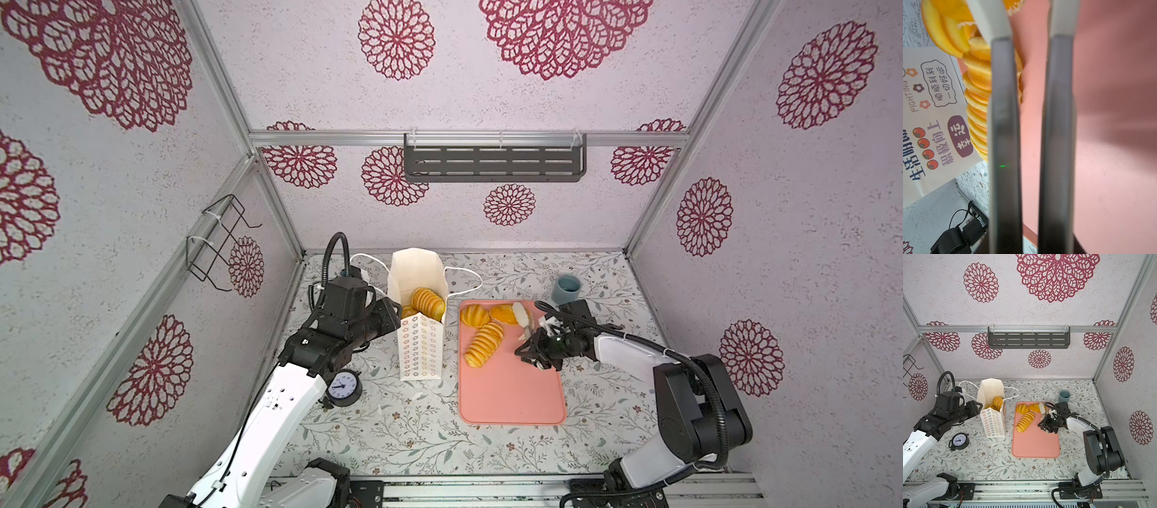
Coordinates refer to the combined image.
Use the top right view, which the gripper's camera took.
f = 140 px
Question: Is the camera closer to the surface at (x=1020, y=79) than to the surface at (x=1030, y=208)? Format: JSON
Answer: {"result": true}

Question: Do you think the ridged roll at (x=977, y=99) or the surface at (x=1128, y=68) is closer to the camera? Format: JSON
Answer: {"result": "surface at (x=1128, y=68)"}

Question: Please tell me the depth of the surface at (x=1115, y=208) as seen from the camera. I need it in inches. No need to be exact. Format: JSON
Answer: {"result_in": 5}

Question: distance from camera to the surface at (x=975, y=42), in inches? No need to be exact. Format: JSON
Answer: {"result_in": 5}

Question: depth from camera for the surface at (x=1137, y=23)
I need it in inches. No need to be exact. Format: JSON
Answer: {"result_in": 3}

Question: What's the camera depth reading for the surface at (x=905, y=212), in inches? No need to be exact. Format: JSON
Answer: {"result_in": 24}

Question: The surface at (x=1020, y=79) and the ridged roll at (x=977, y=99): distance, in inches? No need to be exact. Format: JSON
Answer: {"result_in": 2}

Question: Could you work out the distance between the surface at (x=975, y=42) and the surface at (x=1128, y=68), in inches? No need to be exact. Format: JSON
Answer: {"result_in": 5}

